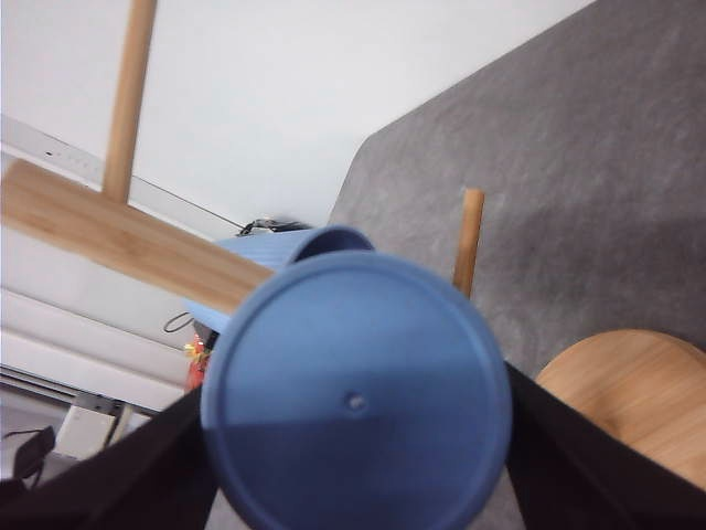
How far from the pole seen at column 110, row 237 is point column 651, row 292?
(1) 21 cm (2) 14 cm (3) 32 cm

(3) 32 cm

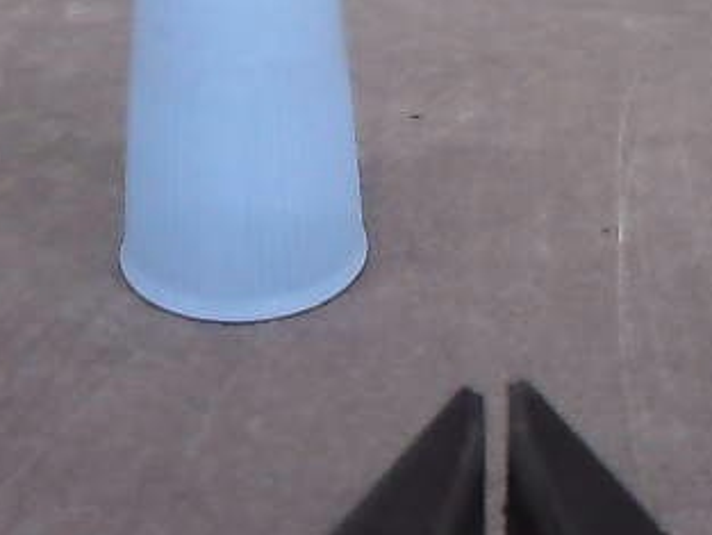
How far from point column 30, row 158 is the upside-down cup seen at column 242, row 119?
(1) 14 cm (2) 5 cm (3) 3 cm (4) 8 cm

(1) 14 cm

